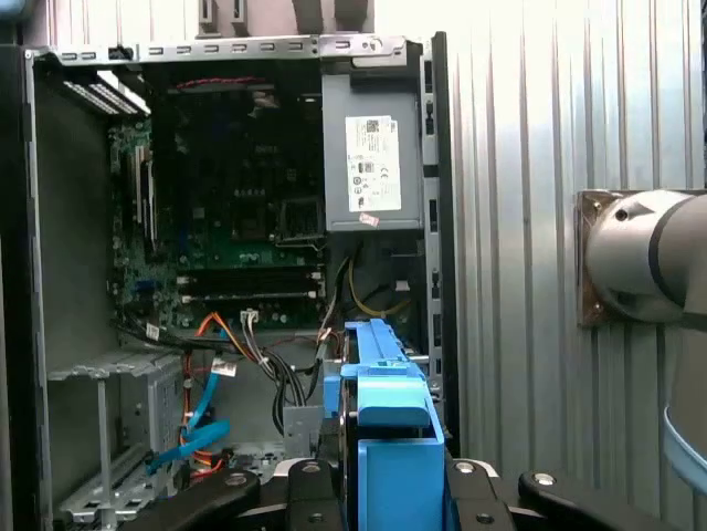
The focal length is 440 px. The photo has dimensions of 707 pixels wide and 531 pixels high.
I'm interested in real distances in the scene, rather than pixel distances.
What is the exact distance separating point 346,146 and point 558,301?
0.331 m

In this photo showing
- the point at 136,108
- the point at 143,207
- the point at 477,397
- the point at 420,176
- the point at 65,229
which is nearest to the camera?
the point at 420,176

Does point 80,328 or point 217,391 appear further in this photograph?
point 217,391

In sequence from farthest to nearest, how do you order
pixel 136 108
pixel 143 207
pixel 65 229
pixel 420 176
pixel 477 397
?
pixel 477 397
pixel 143 207
pixel 136 108
pixel 65 229
pixel 420 176

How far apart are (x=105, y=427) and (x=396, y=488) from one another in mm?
343

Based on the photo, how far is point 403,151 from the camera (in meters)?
0.361

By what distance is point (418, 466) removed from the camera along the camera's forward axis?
11.1 cm

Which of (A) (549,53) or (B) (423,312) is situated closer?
(B) (423,312)

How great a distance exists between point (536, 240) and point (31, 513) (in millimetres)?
557

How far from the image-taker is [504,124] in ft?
1.711

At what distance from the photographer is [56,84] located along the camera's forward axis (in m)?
0.375

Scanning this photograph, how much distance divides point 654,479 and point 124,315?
2.164ft

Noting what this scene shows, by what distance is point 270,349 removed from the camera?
0.505 m

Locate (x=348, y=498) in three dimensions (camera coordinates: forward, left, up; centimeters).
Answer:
(11.6, 0.1, -6.1)

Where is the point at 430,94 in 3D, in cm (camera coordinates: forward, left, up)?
(35.1, -6.4, 14.1)

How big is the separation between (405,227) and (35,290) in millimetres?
302

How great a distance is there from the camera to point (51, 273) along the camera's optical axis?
38.4cm

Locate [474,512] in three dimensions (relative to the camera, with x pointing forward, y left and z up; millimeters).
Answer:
(96, -27, -53)

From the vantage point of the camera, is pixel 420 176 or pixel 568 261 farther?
pixel 568 261

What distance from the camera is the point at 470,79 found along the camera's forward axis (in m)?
0.521

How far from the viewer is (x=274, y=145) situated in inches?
19.58

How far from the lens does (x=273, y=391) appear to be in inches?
20.52

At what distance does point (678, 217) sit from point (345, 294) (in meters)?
0.342
